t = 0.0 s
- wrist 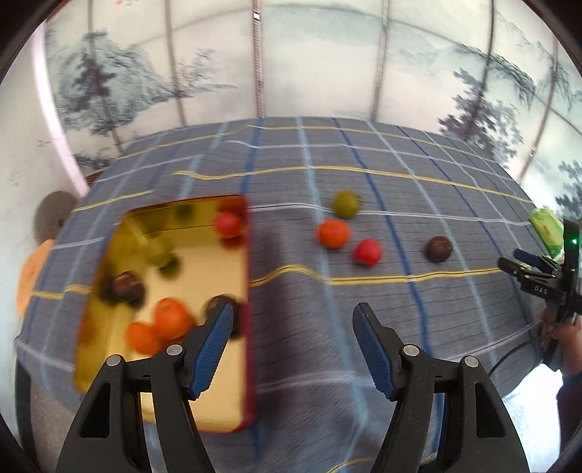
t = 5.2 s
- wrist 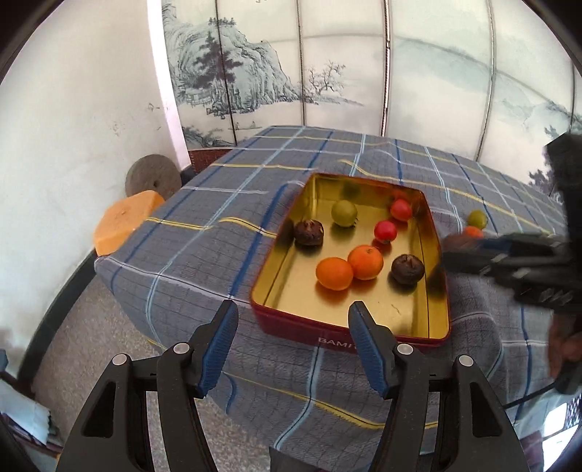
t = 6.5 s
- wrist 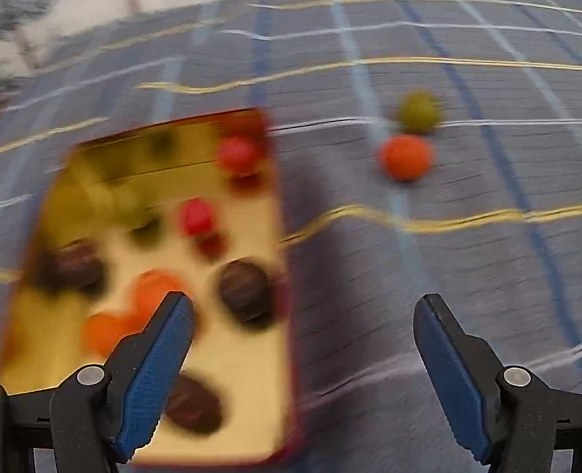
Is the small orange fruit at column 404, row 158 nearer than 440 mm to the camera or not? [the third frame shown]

Yep

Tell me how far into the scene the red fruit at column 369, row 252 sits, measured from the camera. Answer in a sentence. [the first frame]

The camera is separated from the red fruit at column 369, row 252 by 230 mm.

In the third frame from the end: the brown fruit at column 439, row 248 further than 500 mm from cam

Nope

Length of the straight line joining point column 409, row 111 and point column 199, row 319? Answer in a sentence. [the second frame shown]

Point column 409, row 111 and point column 199, row 319 sit about 1056 mm from each other.

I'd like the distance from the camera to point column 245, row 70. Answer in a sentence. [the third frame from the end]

Looking through the camera, point column 245, row 70 is about 686 mm away.

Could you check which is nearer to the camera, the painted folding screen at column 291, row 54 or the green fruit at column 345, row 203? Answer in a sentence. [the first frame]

Comparing how far the painted folding screen at column 291, row 54 and the green fruit at column 345, row 203 are from the camera, the nearer is the green fruit.

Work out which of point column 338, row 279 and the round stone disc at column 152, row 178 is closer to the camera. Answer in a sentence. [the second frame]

When point column 338, row 279 and the round stone disc at column 152, row 178 are compared by distance to the camera, the closer is point column 338, row 279.

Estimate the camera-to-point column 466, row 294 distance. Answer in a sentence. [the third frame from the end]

The range from the camera to point column 466, row 294 is 216 mm.

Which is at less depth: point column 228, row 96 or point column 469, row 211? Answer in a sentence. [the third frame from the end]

Point column 228, row 96 and point column 469, row 211 differ in depth, and the closer of them is point column 469, row 211.

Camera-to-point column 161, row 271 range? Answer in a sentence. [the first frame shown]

The camera sees point column 161, row 271 at a depth of 241 mm.

